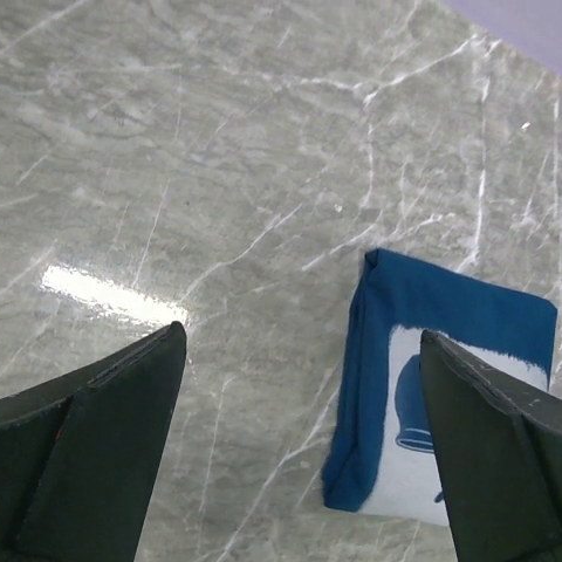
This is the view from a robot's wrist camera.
right shift needed to reach the blue cloth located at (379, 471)?

yes

Determine the axial distance between the fingertips and the blue cloth.

around 4 cm

